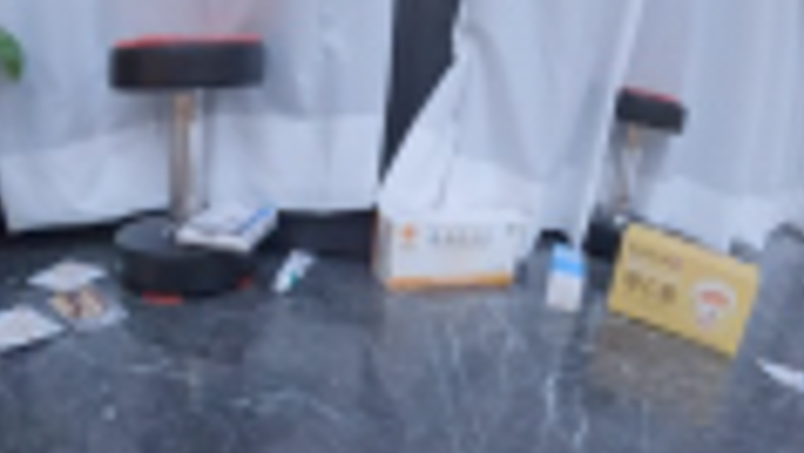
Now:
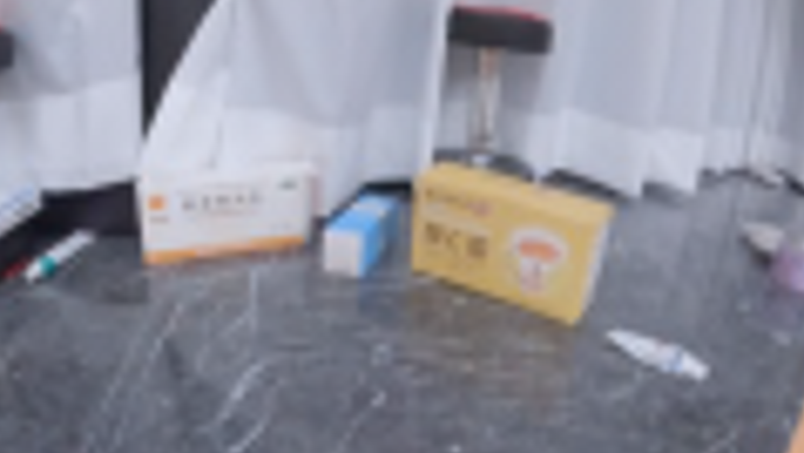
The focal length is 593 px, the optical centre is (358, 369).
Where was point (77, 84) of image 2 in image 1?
[322, 112]
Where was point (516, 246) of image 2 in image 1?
[699, 294]
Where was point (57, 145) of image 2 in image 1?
[290, 166]
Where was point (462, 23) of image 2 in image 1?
[627, 103]
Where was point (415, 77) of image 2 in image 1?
[586, 144]
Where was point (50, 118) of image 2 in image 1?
[284, 139]
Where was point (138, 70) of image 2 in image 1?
[384, 109]
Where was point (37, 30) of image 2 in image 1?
[291, 52]
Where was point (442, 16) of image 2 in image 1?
[612, 95]
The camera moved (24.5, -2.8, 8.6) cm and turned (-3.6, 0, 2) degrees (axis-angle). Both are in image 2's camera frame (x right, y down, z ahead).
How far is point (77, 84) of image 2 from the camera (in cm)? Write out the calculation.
In image 1: (322, 112)
Lens distortion: too large to triangulate
Estimated depth ≈ 51.5 cm
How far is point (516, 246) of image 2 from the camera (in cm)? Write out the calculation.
In image 1: (699, 294)
Lens distortion: too large to triangulate
Estimated depth ≈ 49.8 cm
